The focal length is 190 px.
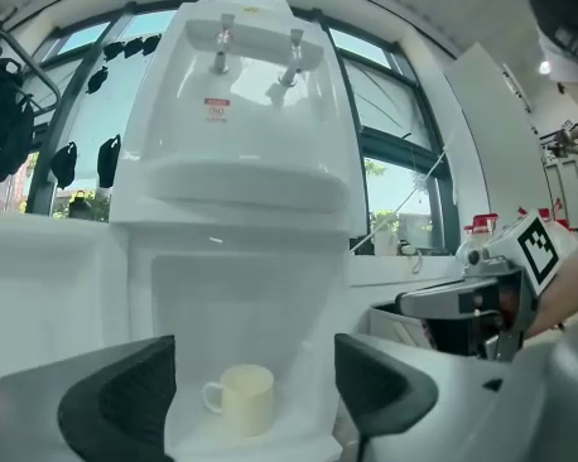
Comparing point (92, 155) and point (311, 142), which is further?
point (92, 155)

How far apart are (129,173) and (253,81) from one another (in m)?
0.231

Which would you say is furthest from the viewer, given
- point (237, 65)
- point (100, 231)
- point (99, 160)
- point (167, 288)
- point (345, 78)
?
point (345, 78)

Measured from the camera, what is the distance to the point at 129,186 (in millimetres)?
143

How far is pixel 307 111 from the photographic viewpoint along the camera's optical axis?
0.902 feet

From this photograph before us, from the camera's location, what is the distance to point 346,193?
0.220 meters

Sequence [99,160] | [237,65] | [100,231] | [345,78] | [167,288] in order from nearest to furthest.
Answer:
[100,231], [167,288], [237,65], [99,160], [345,78]

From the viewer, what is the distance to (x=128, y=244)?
15.6cm

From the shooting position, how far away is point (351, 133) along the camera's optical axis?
27.2 centimetres

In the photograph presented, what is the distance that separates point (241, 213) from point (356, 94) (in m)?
1.444

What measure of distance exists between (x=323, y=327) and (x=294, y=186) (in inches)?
8.14

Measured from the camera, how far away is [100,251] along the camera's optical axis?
0.129 m

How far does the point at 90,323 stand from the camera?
11.4 centimetres

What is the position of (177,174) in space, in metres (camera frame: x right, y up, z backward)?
(-0.096, 0.051, -0.145)

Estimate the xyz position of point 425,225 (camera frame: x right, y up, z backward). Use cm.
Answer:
(103.5, 5.0, -132.4)

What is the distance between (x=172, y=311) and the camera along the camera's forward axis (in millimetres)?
200

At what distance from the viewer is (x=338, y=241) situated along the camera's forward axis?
269 mm

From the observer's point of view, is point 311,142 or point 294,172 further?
point 311,142

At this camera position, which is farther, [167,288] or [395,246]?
[395,246]

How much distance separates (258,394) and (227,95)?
0.426 meters

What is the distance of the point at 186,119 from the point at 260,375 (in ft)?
1.271

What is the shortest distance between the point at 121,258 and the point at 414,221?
5.114 feet

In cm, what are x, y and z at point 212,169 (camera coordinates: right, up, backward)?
(-6.3, 5.3, -14.9)
